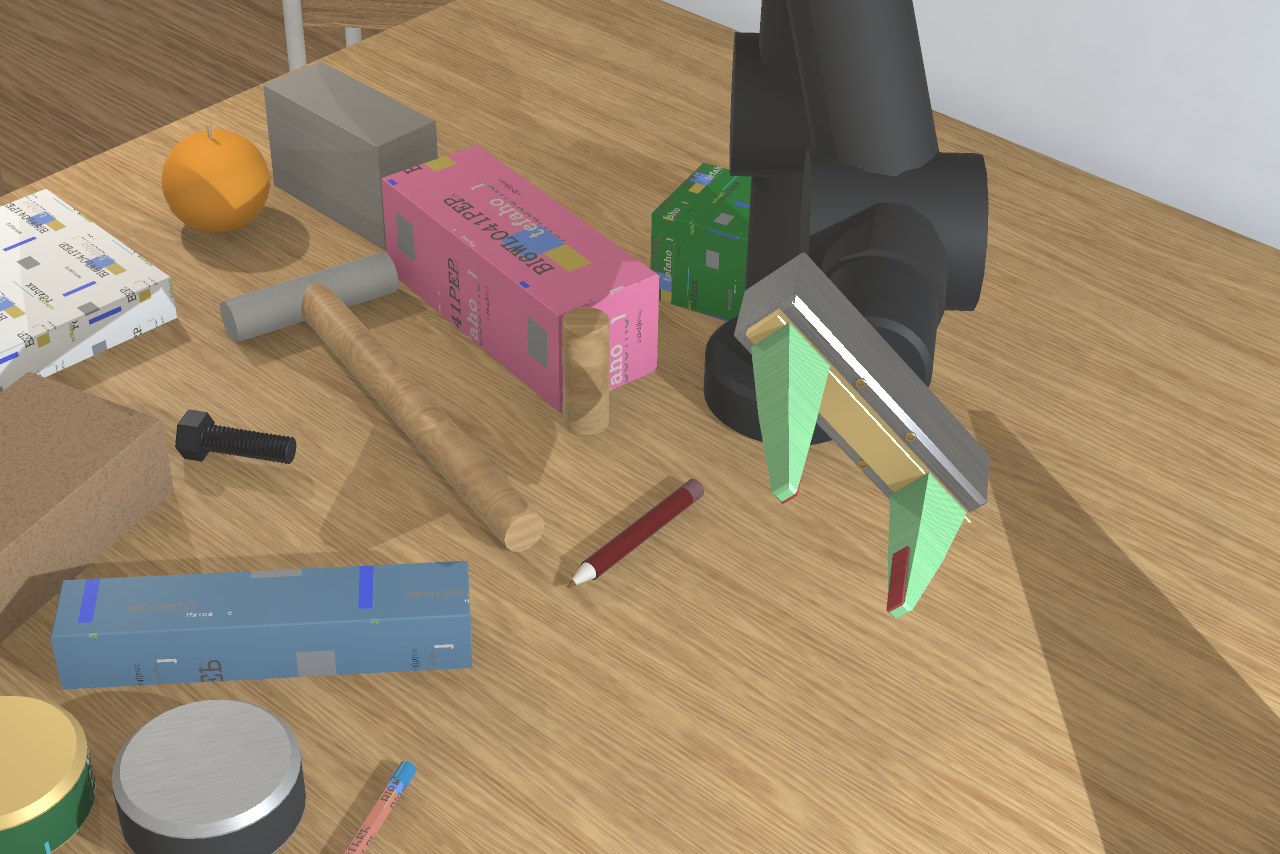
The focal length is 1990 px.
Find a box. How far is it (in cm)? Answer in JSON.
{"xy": [516, 268], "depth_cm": 117.4}
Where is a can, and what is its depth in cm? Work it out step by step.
Location: (210, 781)
Edge pixels: (112, 777), (303, 777)
Size in pixels = 303 − 112 = 191 px
Actual size ≈ 8.5 cm
Depth = focal length × actual size ÷ size in pixels = 1990 × 8.5 ÷ 191 = 88.6 cm
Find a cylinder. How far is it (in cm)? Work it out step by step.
Location: (586, 370)
Edge pixels: (586, 307), (586, 435)
Size in pixels = 435 − 307 = 128 px
Actual size ≈ 7.8 cm
Depth = focal length × actual size ÷ size in pixels = 1990 × 7.8 ÷ 128 = 121.3 cm
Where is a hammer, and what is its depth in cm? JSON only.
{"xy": [386, 381], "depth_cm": 116.1}
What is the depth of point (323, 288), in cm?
123.6
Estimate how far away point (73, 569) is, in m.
1.052
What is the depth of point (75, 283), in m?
1.227
